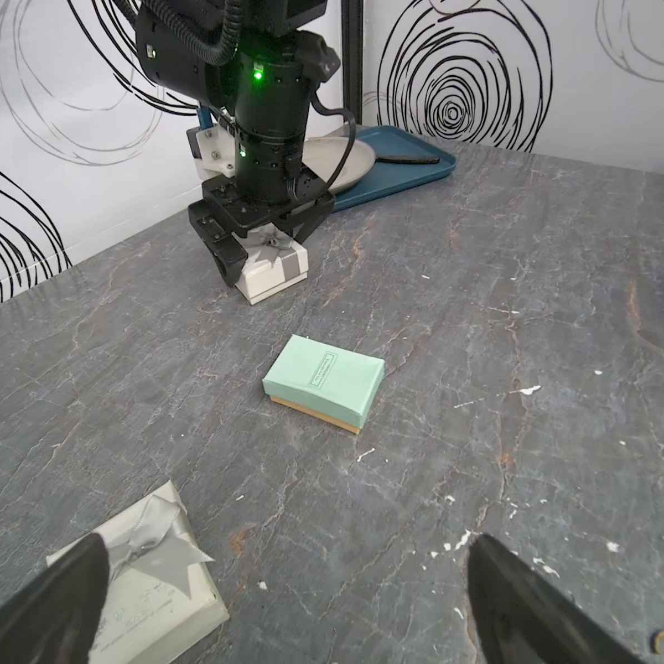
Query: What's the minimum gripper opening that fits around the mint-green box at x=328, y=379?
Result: Roughly 5.2 cm
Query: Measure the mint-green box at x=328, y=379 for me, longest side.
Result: Roughly 8.0 cm
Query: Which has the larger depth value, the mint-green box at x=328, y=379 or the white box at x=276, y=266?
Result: The white box
